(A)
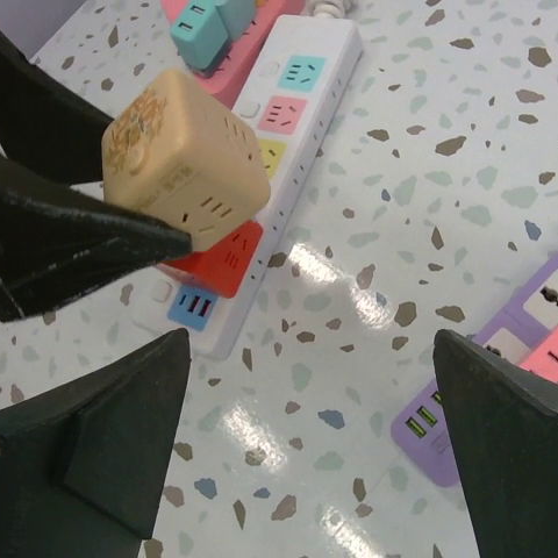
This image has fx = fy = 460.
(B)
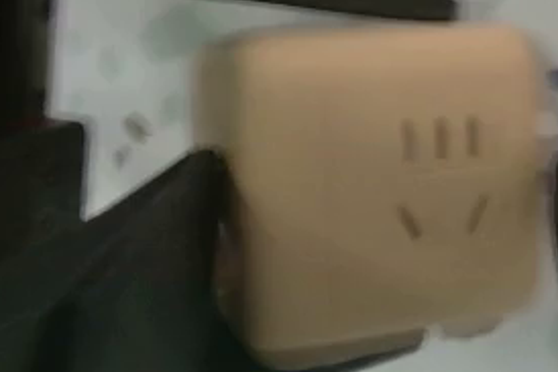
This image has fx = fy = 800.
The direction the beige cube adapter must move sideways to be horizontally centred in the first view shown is right.
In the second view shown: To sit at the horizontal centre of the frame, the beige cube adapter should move left.
